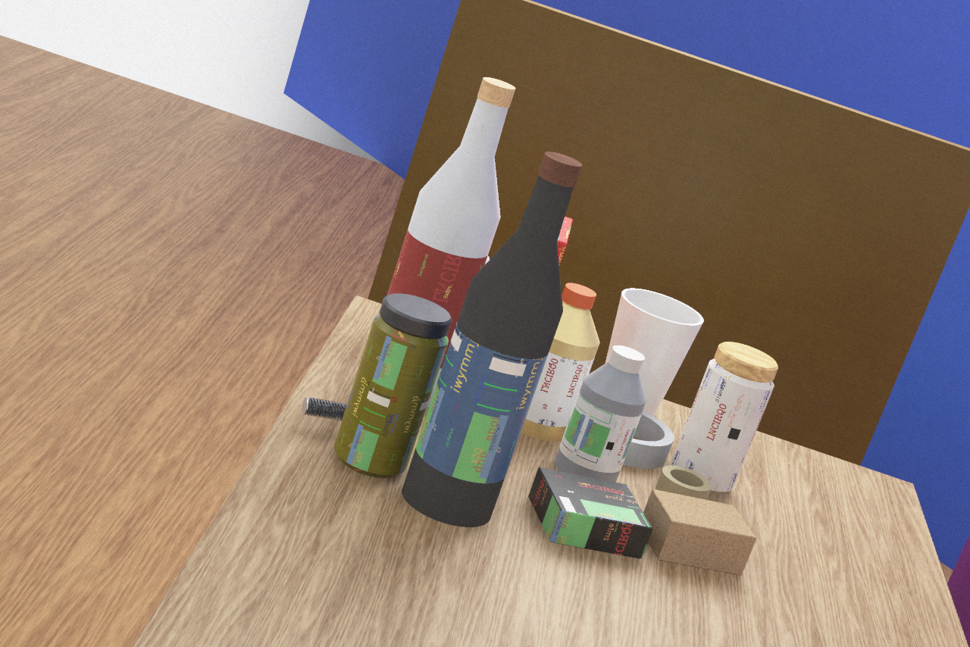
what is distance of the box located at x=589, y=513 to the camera ~1.41 m.
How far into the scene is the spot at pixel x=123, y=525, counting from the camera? ~3.18 m.
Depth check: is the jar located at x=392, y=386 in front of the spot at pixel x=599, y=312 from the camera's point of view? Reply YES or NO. YES.
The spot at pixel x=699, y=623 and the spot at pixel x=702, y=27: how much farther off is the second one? ~3.65 m.
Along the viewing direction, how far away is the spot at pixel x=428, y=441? ~1.37 m.
